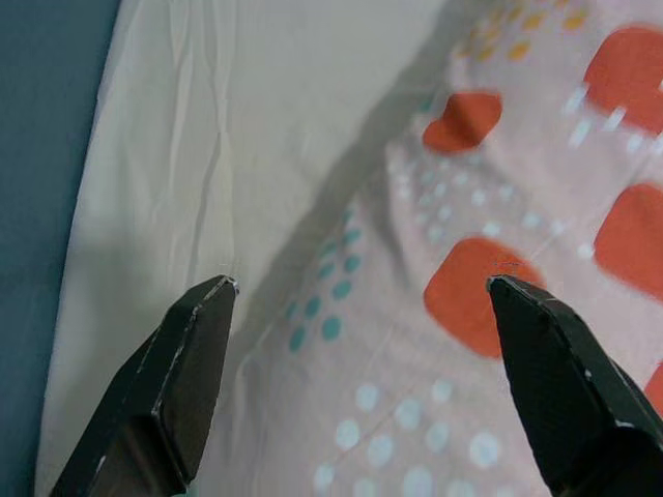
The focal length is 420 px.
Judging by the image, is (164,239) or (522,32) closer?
(522,32)

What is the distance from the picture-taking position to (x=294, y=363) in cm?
24.4

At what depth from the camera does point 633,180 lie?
0.223m

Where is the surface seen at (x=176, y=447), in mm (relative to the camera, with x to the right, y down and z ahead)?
(-28, 35, 73)

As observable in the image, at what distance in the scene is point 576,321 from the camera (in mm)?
84

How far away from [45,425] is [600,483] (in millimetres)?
419

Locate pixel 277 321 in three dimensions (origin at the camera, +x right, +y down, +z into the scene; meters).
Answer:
(-0.039, 0.051, 0.289)

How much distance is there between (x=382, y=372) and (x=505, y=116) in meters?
0.175

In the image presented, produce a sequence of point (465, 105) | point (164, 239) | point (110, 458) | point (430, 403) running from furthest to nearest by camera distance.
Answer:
1. point (164, 239)
2. point (465, 105)
3. point (430, 403)
4. point (110, 458)

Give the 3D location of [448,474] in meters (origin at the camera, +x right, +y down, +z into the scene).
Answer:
(0.052, 0.104, 0.191)

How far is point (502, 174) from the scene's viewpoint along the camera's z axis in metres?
0.246

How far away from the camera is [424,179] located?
27.7cm

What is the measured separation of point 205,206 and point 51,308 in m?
0.164

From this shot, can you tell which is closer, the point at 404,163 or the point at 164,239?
the point at 404,163

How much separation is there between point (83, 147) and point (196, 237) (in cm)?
15.3

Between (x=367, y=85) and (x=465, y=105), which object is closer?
(x=465, y=105)

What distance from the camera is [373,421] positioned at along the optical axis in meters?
0.210

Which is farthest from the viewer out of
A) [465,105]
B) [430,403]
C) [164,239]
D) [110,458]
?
[164,239]

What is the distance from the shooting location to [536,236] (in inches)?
8.87

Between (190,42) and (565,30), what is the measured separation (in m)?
0.416

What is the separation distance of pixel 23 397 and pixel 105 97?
312 mm

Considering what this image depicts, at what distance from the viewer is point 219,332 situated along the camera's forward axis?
99 millimetres

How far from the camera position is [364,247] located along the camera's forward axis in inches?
10.66
